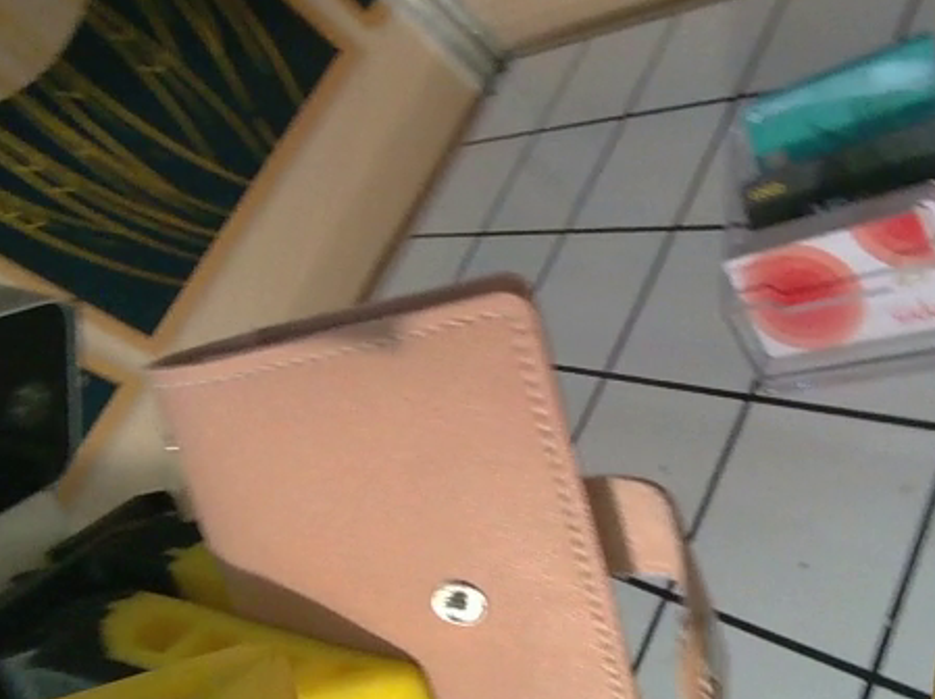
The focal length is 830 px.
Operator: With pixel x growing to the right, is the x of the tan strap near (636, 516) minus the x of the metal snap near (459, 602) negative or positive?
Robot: positive
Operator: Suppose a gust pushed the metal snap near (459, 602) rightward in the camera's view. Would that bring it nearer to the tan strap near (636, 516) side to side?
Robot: yes
